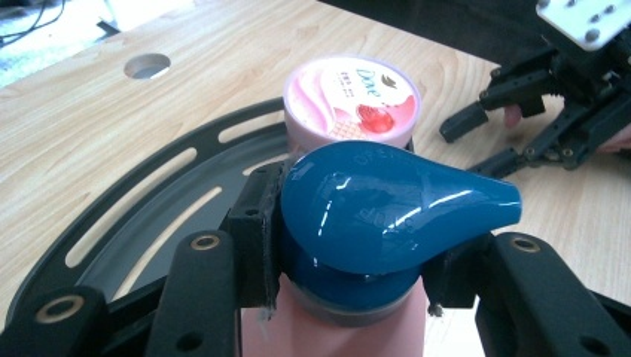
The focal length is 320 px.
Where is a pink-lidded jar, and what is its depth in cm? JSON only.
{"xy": [351, 97], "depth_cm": 22.4}
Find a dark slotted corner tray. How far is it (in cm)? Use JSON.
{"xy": [223, 159], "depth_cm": 27.7}
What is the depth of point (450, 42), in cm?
115.6
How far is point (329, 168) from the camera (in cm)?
8.2
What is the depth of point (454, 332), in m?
0.202
